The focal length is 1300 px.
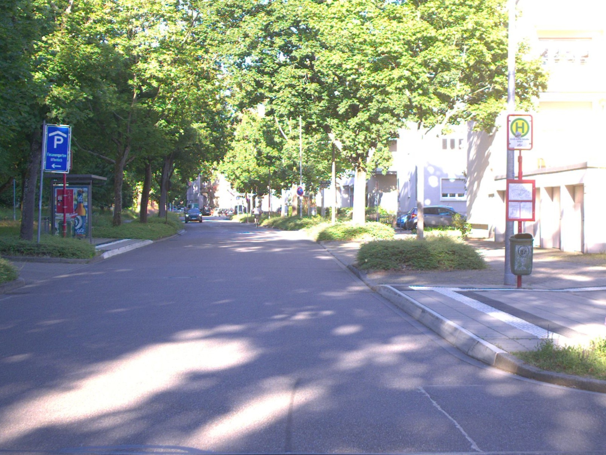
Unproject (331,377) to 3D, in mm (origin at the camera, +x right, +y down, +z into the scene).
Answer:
(256, 1311, 11474)

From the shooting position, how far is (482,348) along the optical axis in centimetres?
1324

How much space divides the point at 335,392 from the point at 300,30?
4068 centimetres

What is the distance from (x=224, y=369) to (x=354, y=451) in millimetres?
3809

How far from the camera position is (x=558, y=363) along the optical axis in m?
11.8

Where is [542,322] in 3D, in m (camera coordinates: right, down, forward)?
(2.84, 1.12, 15.43)

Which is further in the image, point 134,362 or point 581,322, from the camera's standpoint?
point 581,322

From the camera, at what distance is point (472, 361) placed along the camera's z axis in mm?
12844

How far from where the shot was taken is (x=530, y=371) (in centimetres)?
1166

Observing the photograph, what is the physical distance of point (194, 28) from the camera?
57.6 metres

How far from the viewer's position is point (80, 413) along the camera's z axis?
30.7 ft

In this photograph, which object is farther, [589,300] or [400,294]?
[400,294]

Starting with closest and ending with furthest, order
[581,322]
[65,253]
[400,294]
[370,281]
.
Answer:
[581,322] → [400,294] → [370,281] → [65,253]

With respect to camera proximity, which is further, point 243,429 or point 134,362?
point 134,362

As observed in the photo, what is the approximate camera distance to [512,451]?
8.18 meters

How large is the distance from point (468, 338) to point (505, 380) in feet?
9.21

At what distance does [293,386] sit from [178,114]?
4808 centimetres

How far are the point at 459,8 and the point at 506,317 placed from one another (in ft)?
49.7

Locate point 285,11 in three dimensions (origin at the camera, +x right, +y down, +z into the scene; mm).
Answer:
(-678, -8366, 50620)

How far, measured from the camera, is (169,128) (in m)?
57.9

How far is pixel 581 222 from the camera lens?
37612 millimetres

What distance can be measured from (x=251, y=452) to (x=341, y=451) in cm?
58

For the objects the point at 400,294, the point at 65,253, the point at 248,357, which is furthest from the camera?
the point at 65,253
